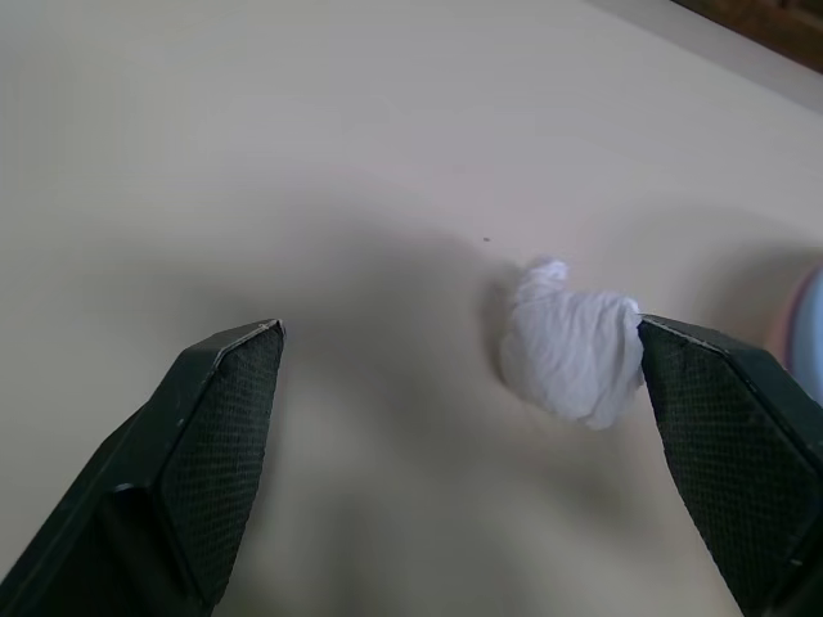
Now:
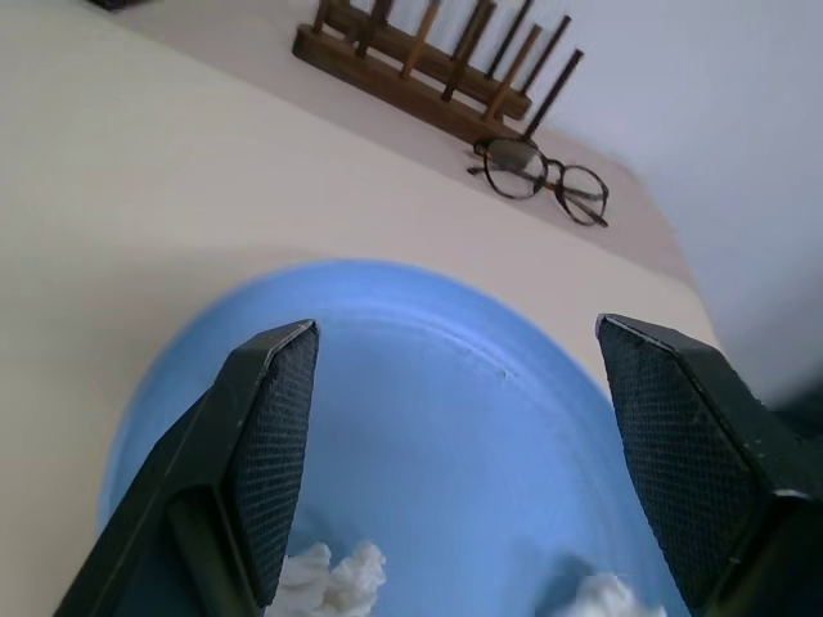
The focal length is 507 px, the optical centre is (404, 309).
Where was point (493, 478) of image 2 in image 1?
out of view
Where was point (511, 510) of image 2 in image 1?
out of view
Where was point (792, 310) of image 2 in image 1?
out of view
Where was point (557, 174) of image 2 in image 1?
out of view
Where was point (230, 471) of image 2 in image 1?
on the gripper
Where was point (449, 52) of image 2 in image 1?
out of view
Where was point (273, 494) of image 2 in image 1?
on the gripper
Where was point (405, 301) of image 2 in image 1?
out of view
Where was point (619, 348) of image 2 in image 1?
on the gripper
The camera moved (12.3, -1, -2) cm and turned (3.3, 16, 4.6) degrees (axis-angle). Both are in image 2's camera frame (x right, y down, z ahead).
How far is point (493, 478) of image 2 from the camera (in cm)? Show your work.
In image 1: out of view, so can't triangulate
Depth ≈ 19.9 cm
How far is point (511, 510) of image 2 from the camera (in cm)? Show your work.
In image 1: out of view, so can't triangulate
Depth ≈ 19.2 cm
